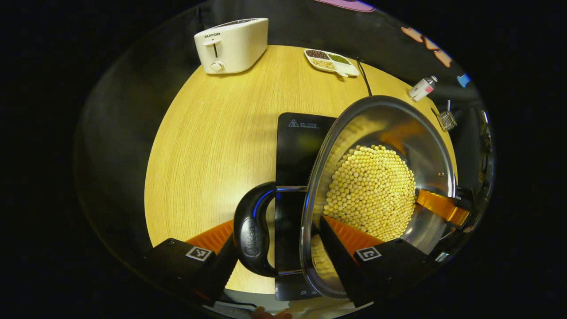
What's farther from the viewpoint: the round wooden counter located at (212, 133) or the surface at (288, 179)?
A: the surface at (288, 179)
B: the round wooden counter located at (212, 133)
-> B
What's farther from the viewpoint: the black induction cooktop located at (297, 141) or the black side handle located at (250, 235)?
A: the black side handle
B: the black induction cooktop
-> B
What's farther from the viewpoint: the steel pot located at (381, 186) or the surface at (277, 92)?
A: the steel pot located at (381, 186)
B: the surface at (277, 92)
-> B
